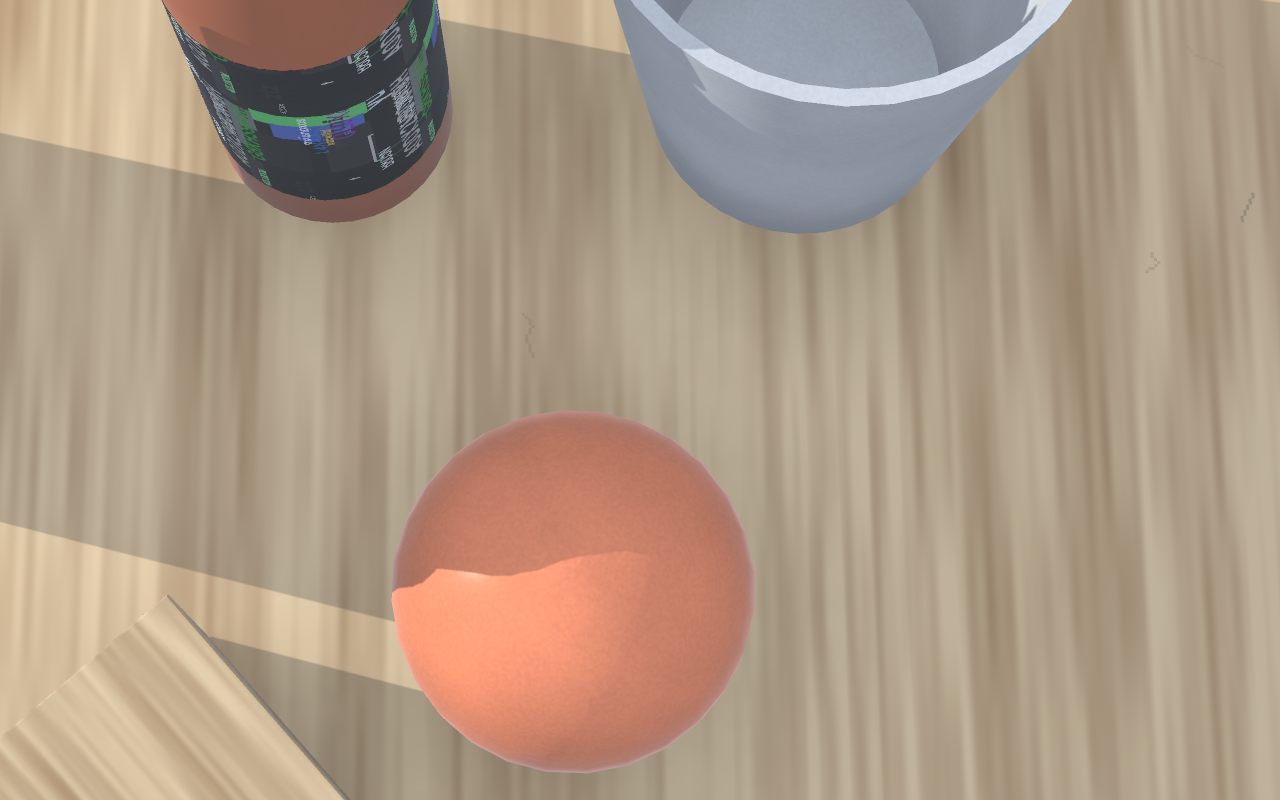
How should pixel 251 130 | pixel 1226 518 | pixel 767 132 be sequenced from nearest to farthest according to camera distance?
pixel 767 132 → pixel 251 130 → pixel 1226 518

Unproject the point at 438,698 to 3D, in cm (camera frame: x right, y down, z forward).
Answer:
(-3.6, 5.3, 47.4)

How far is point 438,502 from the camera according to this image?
1.548 feet

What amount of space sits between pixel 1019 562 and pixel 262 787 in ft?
0.52

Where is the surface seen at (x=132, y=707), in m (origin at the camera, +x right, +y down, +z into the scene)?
(-0.089, 0.054, 0.466)

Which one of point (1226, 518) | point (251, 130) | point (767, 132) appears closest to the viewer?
point (767, 132)

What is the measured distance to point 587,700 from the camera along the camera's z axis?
46.0 centimetres

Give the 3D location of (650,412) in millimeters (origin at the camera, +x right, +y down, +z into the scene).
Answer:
(2, 3, 531)

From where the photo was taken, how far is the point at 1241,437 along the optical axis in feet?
1.74

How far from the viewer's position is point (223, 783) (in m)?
0.46

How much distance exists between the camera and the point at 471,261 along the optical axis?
53.8 centimetres

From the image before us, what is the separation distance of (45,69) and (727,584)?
18.8 cm

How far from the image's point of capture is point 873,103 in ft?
1.41

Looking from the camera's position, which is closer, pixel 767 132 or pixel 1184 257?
pixel 767 132

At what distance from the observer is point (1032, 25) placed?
43.2 cm

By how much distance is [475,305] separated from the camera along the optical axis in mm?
536

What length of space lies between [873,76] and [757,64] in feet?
0.08

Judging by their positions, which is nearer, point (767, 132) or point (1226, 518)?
point (767, 132)

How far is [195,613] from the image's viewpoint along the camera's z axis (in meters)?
0.52

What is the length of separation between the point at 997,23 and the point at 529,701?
0.15 metres

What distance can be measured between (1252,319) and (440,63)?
0.17 m
